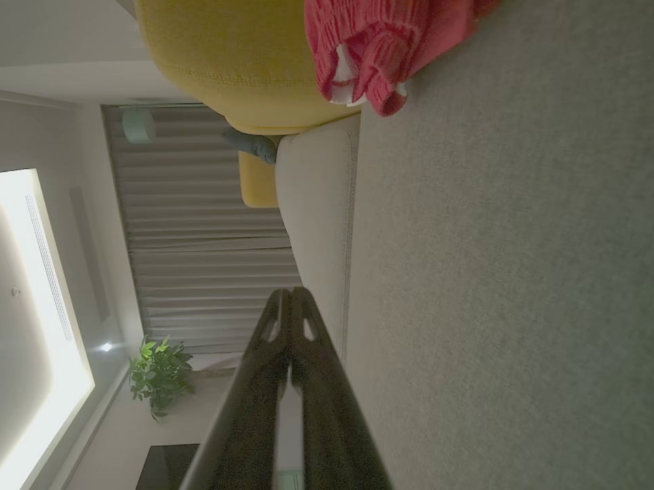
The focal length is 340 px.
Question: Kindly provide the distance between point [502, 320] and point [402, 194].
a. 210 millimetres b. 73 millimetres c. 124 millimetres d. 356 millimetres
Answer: c.

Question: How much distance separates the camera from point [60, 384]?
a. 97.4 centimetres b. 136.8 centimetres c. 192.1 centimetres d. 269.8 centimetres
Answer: d.

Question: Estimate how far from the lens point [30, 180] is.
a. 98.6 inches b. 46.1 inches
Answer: a.

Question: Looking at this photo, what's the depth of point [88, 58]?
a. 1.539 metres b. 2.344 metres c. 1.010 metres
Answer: a.

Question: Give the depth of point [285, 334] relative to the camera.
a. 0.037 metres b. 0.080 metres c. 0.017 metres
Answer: b.

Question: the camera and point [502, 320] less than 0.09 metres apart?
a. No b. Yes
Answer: a.

